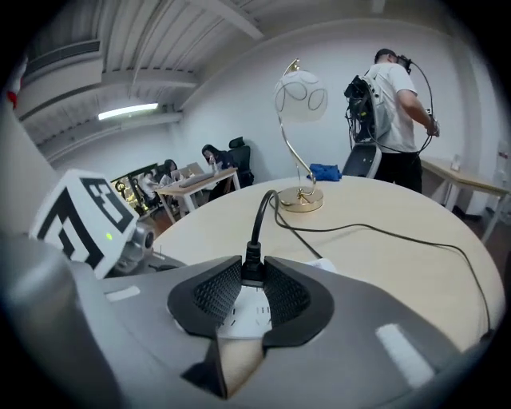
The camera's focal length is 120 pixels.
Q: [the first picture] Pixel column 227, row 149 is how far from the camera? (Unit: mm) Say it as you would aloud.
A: two thousand eighty-seven millimetres
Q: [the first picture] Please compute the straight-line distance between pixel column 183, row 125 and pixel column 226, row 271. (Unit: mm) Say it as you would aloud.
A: three thousand six hundred fifty-one millimetres
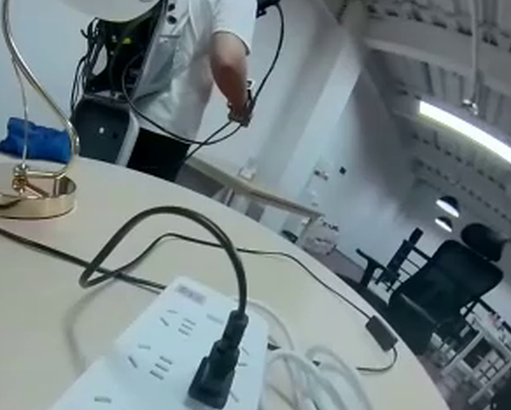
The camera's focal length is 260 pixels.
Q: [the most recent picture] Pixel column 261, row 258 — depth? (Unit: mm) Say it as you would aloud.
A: four hundred thirty-three millimetres
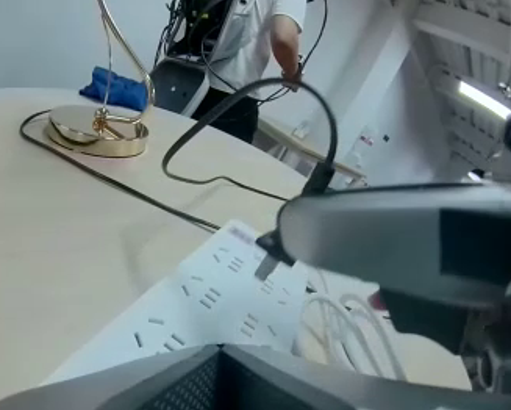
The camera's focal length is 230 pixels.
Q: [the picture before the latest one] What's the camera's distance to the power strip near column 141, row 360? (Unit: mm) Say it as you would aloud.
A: one hundred four millimetres
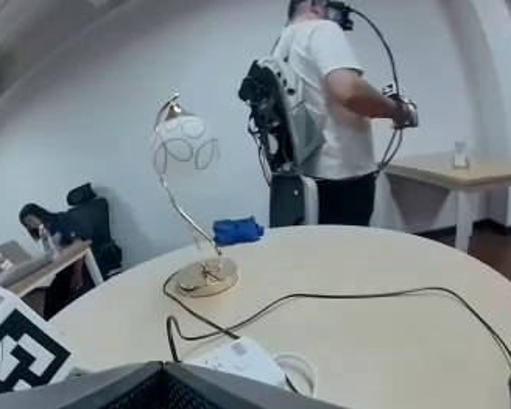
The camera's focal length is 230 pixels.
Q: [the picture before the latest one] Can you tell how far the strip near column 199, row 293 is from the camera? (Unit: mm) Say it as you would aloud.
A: one hundred thirty millimetres
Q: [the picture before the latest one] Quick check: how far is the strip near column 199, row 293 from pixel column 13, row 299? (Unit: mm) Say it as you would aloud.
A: one hundred ten millimetres
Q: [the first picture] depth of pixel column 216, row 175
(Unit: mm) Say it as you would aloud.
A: one thousand one hundred ninety-six millimetres
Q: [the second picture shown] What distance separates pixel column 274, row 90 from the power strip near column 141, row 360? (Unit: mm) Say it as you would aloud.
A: two thousand five hundred eighty-one millimetres
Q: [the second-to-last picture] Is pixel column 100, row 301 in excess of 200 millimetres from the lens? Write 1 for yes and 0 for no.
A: 0
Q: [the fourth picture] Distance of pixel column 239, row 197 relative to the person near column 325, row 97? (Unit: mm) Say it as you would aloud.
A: one thousand fifty-three millimetres
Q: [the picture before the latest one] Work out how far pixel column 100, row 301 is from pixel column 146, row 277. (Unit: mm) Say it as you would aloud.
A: thirty-seven millimetres
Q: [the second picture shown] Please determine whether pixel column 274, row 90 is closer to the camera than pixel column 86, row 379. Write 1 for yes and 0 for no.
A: 0
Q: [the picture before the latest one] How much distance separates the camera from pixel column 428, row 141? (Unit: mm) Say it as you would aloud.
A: three thousand nine hundred nine millimetres
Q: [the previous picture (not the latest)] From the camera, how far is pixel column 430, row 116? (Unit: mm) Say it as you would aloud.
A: three thousand six hundred thirty-eight millimetres
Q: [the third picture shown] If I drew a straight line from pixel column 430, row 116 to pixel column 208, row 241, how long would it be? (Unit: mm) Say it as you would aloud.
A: four thousand nine hundred nine millimetres
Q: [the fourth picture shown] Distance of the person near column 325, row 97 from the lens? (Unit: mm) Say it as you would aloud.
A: eight hundred fifty-one millimetres
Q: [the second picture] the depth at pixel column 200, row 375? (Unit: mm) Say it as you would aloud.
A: one hundred thirteen millimetres
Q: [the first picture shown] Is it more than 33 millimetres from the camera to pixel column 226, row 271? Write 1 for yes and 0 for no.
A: 1
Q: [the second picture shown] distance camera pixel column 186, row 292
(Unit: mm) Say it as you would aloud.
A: one hundred eighty-five millimetres
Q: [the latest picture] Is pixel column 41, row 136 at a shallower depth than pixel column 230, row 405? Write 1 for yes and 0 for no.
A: 0
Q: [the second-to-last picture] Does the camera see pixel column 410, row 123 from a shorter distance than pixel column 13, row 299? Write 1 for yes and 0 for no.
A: 0
